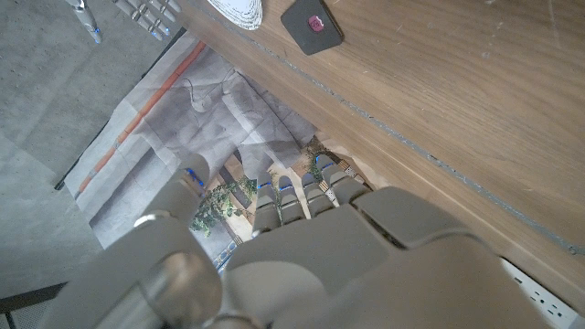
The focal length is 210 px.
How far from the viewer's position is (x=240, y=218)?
64.6cm

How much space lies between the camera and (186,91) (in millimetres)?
828

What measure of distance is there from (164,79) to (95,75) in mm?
240

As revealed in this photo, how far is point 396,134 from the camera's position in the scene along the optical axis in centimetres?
34.0

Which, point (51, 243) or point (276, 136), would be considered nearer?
point (276, 136)

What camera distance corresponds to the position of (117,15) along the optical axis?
29.67 inches

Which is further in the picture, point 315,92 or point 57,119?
point 57,119

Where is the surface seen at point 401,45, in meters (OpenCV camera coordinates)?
(0.110, -0.110, 0.198)

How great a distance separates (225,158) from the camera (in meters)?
0.746

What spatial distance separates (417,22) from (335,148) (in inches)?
18.16

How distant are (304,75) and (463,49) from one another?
282 millimetres

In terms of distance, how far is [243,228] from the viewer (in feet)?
2.095

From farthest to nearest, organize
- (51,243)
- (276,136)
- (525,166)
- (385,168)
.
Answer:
(51,243) > (276,136) > (385,168) > (525,166)

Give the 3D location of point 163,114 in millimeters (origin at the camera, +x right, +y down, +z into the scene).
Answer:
(-507, -203, 831)

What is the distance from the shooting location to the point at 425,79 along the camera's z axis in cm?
20.9

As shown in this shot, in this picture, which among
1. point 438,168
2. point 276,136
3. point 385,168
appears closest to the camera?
point 438,168

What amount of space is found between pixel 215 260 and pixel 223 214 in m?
0.131

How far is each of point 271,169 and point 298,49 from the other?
1.206 feet

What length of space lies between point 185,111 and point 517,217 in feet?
3.063

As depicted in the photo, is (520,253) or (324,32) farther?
(520,253)

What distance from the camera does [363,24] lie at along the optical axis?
209 millimetres

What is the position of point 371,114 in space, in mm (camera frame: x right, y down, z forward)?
(141, -84, 344)

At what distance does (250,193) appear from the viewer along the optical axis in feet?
2.134
